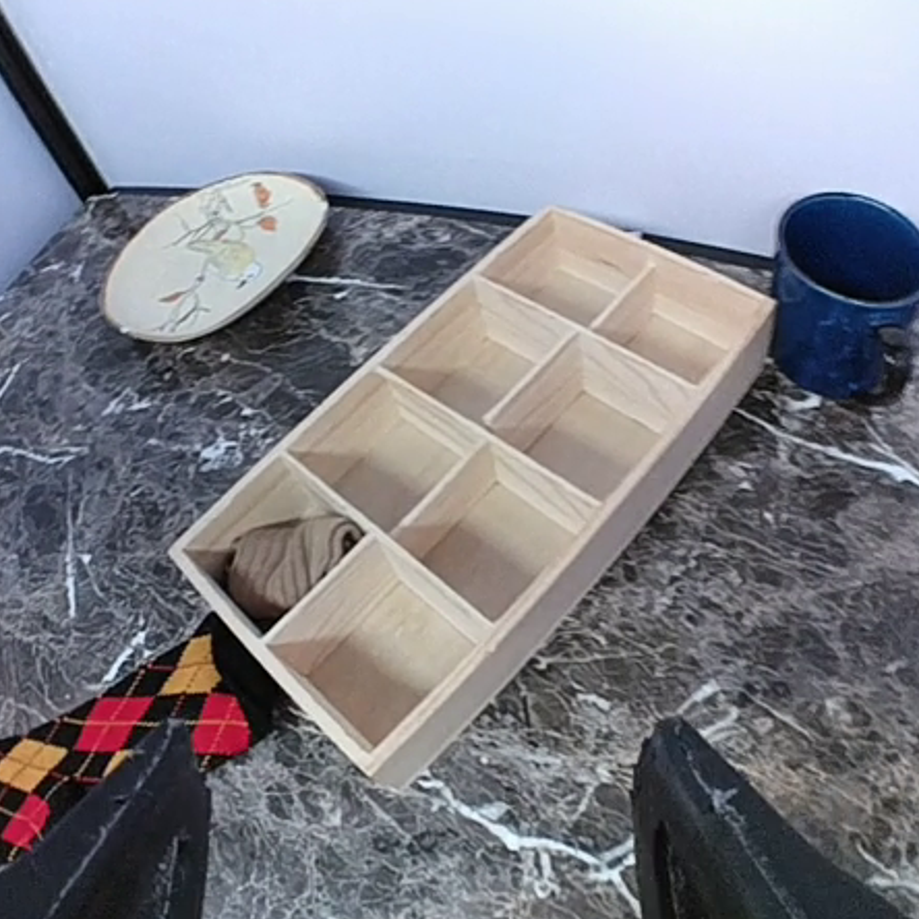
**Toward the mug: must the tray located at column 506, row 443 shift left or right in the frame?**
Right

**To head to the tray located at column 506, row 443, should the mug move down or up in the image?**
Down

